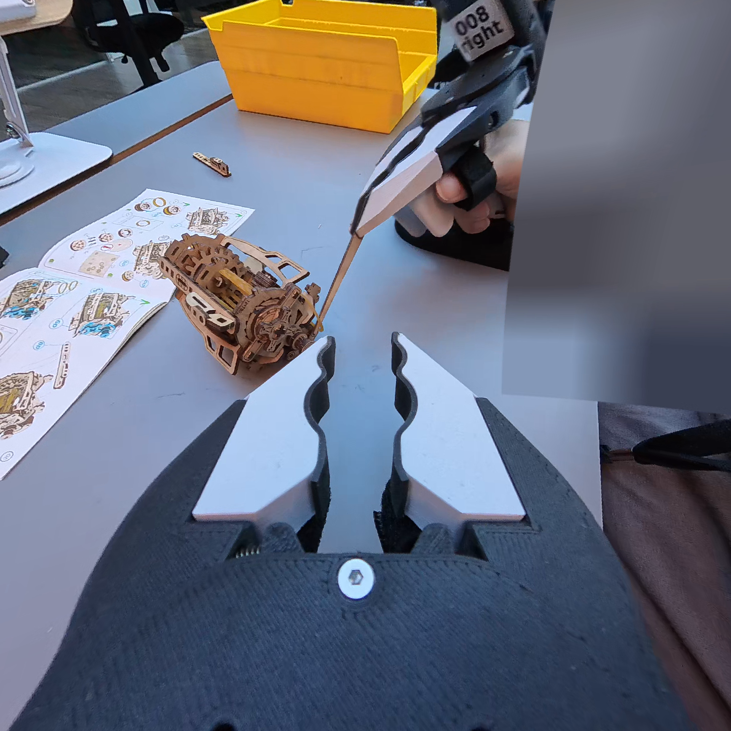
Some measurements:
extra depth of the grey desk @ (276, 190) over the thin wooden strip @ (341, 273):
155 millimetres.
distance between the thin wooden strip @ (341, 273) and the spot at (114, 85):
4276 millimetres.
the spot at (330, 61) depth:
407 millimetres.
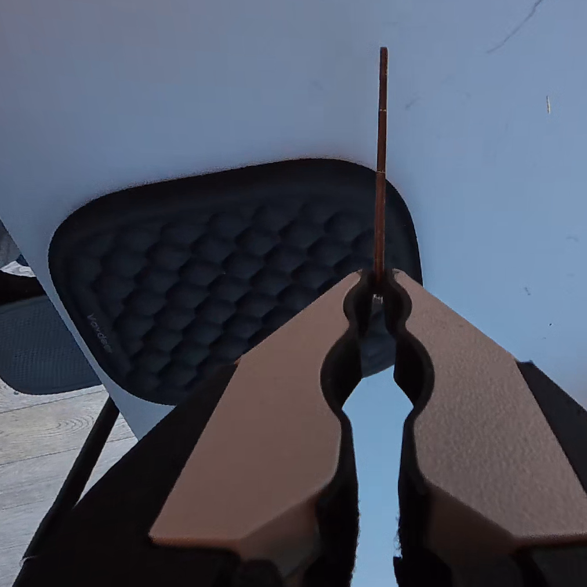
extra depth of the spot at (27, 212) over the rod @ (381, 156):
66 millimetres.
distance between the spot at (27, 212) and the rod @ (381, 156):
177 millimetres.
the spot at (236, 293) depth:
250 millimetres.
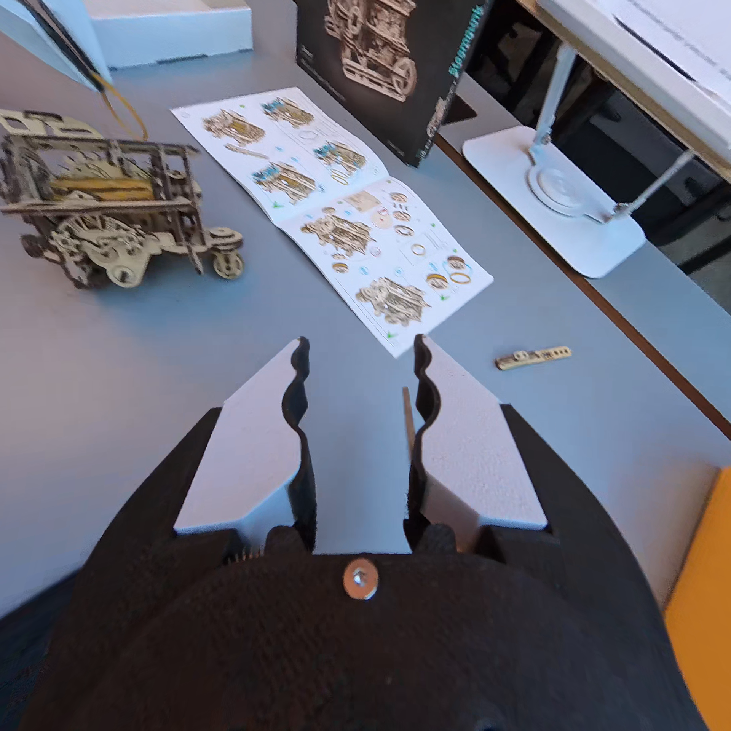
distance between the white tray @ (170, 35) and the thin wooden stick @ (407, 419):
418 millimetres.
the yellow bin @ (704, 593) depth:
199 millimetres.
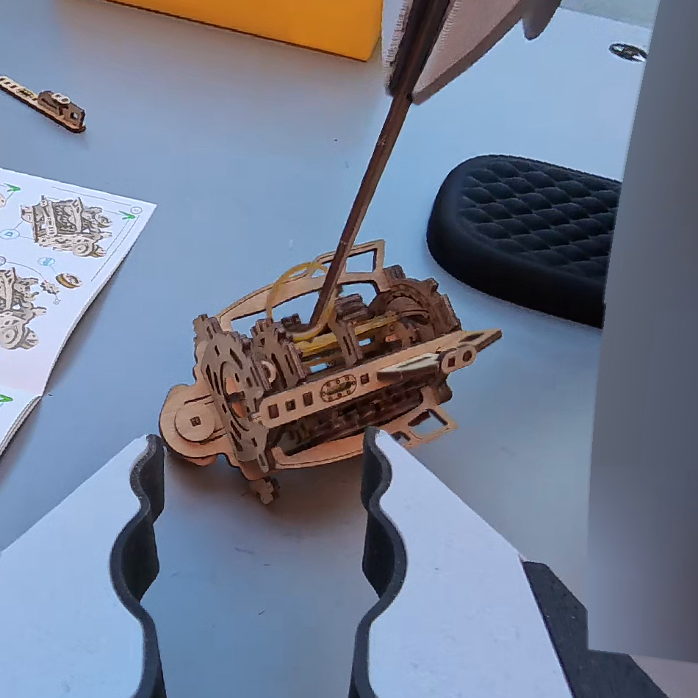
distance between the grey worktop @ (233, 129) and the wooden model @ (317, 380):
294 millimetres.
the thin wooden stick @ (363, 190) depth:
196 millimetres.
